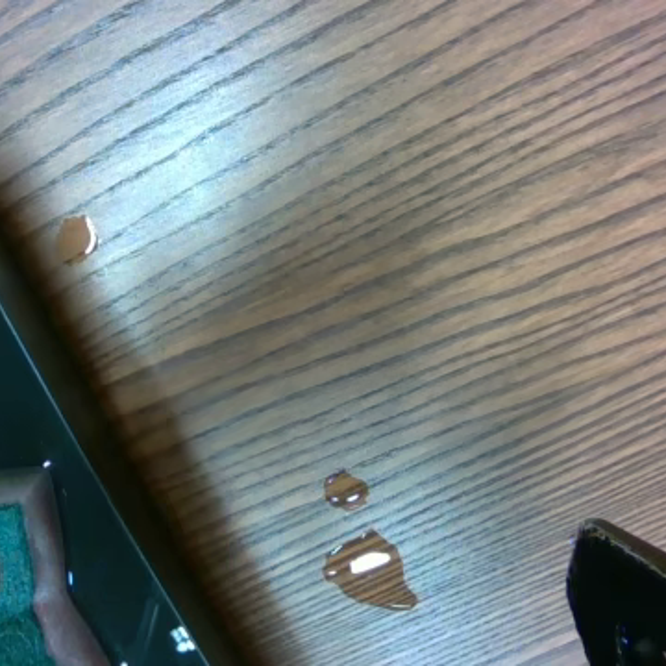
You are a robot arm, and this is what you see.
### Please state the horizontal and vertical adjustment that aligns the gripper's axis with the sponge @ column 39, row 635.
Move the gripper 7.9cm left and 10.0cm down.

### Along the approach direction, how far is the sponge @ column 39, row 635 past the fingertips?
6.3cm from the fingertips.

